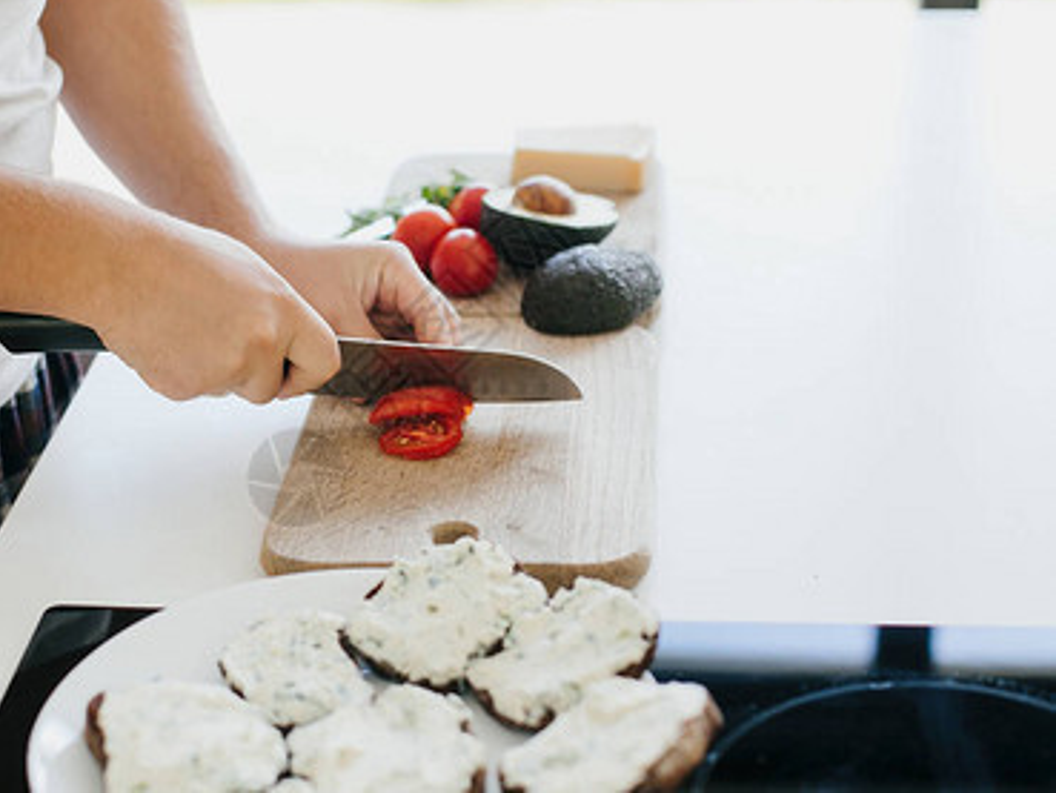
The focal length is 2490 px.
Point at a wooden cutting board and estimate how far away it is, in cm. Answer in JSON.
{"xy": [502, 453], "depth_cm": 129.7}
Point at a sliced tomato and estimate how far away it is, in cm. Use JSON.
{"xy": [422, 405], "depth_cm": 130.0}
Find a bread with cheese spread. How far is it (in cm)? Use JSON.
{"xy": [442, 611], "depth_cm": 108.4}
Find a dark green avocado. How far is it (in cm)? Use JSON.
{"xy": [542, 227], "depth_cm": 152.9}
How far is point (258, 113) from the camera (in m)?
1.89
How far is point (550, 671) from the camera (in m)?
1.06
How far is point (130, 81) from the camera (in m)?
1.47
